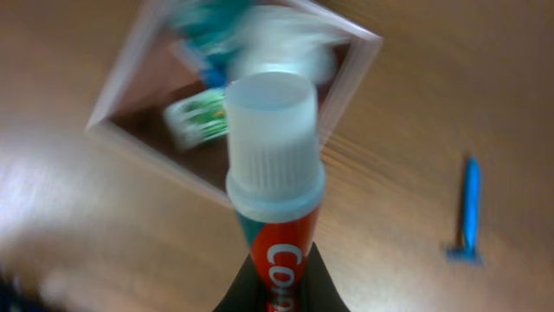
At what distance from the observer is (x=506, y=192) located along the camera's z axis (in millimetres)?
320

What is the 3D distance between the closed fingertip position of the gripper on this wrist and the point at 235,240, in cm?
26.3

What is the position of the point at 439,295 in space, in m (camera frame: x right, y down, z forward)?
(0.192, 0.164, 0.325)

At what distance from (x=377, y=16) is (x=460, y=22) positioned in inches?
3.77

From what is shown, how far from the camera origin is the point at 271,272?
68 millimetres

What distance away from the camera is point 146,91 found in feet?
1.164

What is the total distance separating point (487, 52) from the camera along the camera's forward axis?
32.3 centimetres

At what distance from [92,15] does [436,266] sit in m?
0.530

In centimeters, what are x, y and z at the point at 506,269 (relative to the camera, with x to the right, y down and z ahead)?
(26.6, 13.2, 31.9)

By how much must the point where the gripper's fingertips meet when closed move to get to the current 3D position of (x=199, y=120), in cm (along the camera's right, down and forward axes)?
(-8.5, -7.5, 22.6)

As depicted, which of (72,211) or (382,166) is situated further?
(72,211)

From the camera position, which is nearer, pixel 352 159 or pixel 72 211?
pixel 352 159

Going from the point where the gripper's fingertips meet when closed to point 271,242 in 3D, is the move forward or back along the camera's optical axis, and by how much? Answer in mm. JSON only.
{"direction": "back", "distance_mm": 32}

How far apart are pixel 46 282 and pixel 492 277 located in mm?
552

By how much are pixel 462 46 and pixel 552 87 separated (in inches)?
4.28

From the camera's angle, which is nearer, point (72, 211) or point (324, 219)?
point (324, 219)

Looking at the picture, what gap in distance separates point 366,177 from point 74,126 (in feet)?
1.232

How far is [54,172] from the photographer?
0.364 meters

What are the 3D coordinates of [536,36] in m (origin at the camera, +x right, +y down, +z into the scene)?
(0.300, -0.135, 0.319)

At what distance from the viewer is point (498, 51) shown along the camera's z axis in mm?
322

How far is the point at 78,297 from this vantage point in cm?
36.0

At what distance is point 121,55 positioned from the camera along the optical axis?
358 mm

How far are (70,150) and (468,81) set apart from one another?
500 millimetres

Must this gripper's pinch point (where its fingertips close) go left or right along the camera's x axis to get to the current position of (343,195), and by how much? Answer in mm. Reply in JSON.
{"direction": "right", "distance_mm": 82}

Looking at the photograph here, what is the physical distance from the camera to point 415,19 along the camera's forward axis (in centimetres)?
33.0
